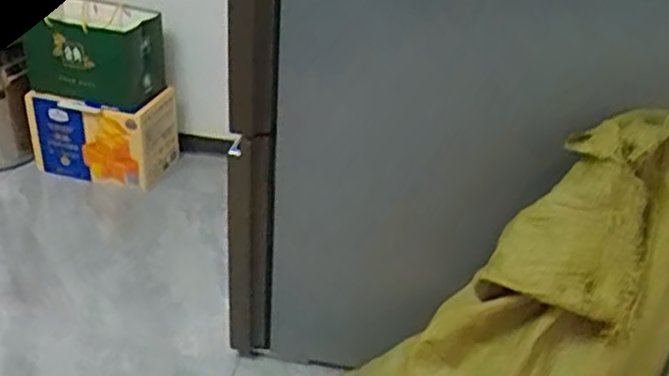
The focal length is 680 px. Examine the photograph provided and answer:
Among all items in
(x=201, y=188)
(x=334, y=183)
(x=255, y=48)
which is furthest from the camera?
(x=201, y=188)

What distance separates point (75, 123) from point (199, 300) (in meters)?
0.532

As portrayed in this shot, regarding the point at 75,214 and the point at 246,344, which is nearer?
the point at 246,344

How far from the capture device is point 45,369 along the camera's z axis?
120.3 centimetres

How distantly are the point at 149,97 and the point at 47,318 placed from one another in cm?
53.7

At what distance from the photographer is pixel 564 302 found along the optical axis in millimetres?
818

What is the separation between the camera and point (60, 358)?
1.225 meters

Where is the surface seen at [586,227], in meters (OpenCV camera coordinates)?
(0.300, 0.048, 0.816)

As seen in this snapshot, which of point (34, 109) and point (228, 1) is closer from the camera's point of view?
point (228, 1)

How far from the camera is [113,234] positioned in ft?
4.924

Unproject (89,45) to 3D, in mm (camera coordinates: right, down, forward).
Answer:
(-517, -300, 1439)

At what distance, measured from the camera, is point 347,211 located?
1334 mm

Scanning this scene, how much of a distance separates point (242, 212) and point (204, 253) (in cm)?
48.5

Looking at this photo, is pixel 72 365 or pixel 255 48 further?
pixel 72 365

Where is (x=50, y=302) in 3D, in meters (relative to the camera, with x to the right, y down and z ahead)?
(-0.551, 0.223, 1.323)

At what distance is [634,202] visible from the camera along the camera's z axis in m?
0.793

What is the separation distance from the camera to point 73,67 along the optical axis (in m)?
1.474

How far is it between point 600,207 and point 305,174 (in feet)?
2.343

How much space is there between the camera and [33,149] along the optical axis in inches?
63.29

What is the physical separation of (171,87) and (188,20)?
8.19 inches

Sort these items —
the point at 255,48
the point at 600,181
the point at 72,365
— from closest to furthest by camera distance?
1. the point at 600,181
2. the point at 255,48
3. the point at 72,365

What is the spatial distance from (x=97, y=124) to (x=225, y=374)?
664mm

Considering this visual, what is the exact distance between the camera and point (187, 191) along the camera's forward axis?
1684 millimetres
